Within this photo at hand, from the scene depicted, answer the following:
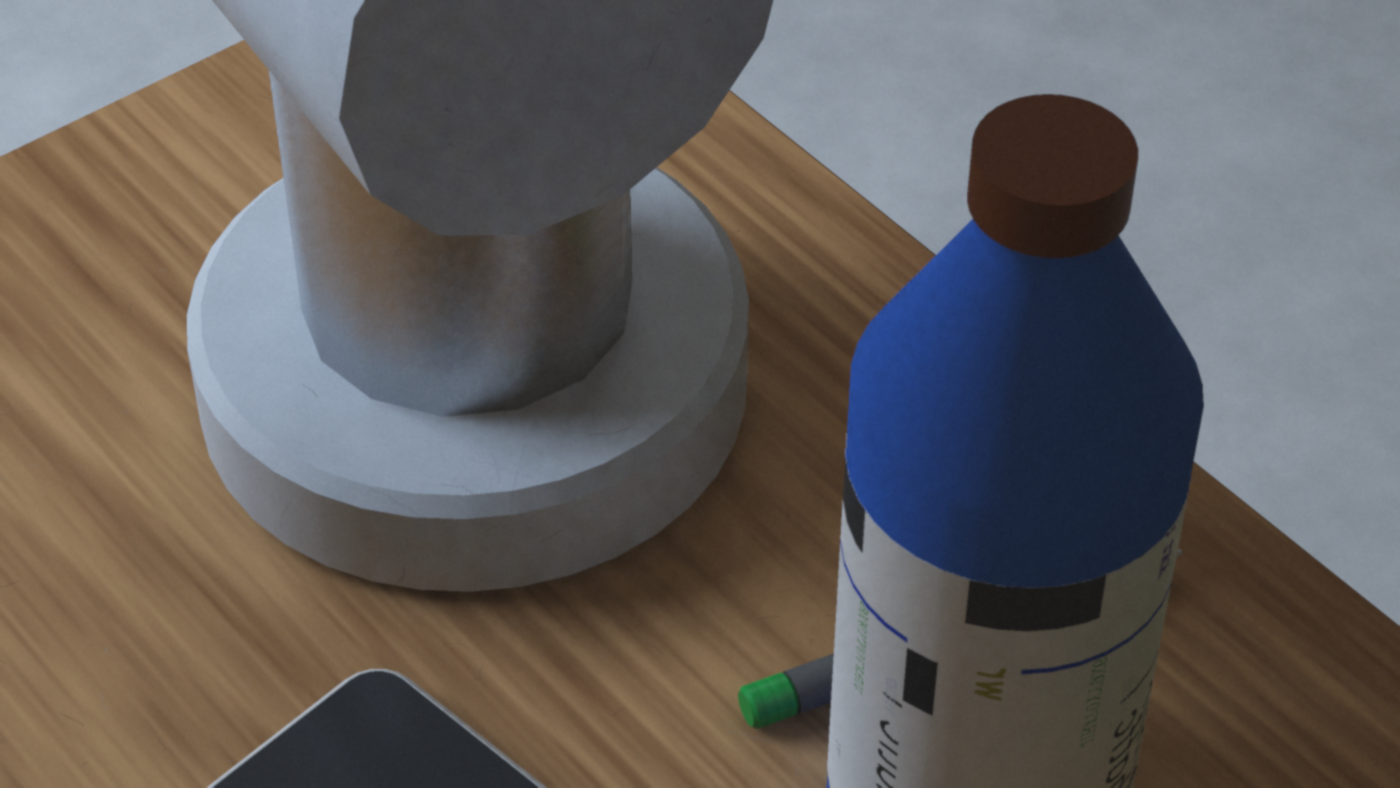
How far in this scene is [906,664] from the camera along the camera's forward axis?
1.941 ft

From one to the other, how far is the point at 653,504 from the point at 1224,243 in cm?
103.8

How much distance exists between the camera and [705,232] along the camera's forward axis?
756 mm

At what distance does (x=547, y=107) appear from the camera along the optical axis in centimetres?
62.4

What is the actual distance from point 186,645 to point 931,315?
24.2cm

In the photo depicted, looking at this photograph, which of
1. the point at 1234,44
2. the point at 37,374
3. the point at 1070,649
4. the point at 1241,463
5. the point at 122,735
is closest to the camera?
the point at 1070,649

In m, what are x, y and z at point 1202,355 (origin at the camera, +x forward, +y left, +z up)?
(1.636, -0.282, 0.022)

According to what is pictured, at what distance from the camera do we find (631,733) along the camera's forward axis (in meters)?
0.69

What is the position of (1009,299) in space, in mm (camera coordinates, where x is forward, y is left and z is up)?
(535, -57, 17)

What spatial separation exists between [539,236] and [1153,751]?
0.616ft

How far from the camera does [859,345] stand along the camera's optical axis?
22.69 inches

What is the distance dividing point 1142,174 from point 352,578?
1.09m

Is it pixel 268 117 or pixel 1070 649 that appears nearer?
pixel 1070 649

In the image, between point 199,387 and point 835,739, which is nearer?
point 835,739

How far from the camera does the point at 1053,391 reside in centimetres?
53.9

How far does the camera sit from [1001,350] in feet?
1.77

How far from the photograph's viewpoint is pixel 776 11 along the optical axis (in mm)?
1843
